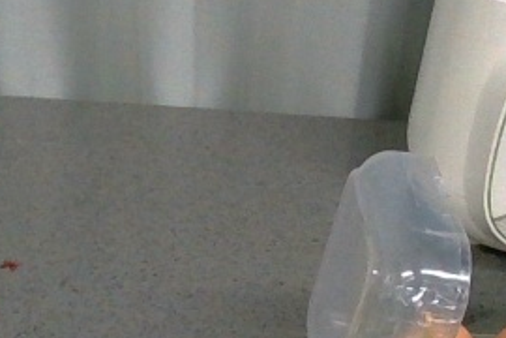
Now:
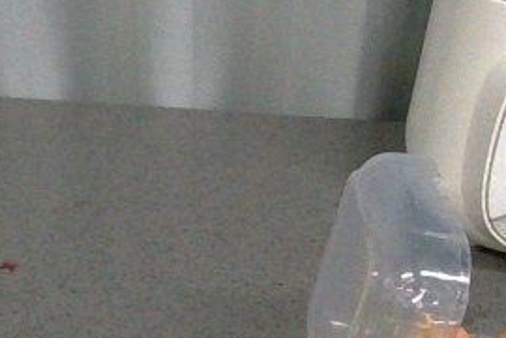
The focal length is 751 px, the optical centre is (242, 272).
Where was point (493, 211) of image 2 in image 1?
[495, 210]
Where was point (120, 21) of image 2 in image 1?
[122, 20]
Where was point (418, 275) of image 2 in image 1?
[419, 273]
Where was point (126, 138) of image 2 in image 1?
[127, 137]
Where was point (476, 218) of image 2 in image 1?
[478, 217]
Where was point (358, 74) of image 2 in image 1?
[360, 73]
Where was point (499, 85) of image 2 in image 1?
[502, 84]
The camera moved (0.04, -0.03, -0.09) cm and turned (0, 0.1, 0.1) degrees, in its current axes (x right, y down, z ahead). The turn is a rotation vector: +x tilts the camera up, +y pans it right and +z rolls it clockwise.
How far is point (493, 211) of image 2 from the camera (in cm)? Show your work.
In image 1: (495, 210)
Lens distortion: small
Corrected for the turn = (495, 210) rotated by (0, -0.1, -0.1) degrees = (493, 210)
Parallax in y = 210 − 211 = -1 px, too small to triangulate
Depth ≈ 44.8 cm
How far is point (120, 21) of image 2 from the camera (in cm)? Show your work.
In image 1: (122, 20)
Lens distortion: small
Corrected for the turn = (122, 20) rotated by (0, -0.1, -0.1) degrees = (120, 20)
Parallax in y = 20 − 21 = -1 px, too small to triangulate
Depth ≈ 66.9 cm
